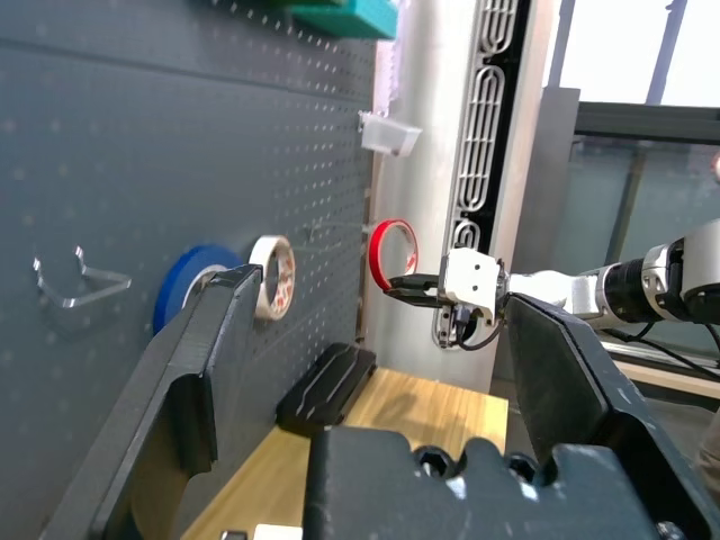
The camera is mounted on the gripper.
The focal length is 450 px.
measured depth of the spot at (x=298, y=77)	49.5 cm.
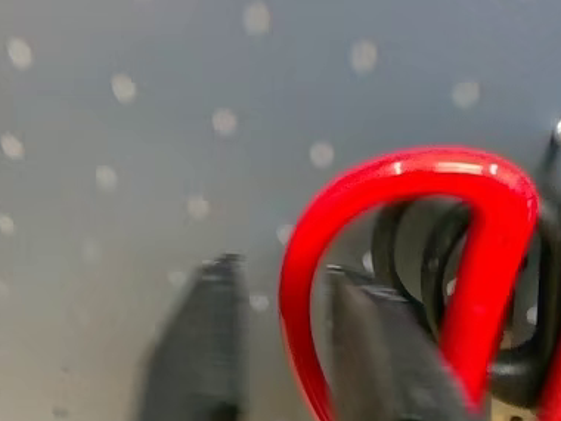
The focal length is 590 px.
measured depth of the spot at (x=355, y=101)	13.0 cm.
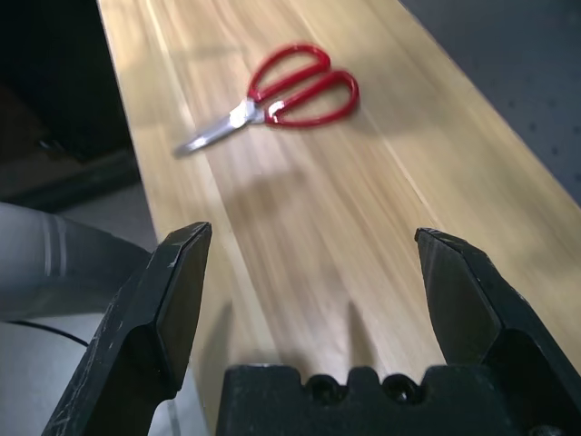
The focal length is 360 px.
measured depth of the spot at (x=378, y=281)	23.7 cm.
